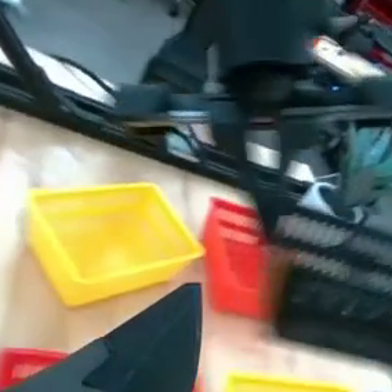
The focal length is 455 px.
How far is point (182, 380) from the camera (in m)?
0.09
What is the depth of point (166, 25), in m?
3.61
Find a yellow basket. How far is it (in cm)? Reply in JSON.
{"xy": [109, 239], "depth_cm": 50.4}
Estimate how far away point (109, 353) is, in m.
0.07
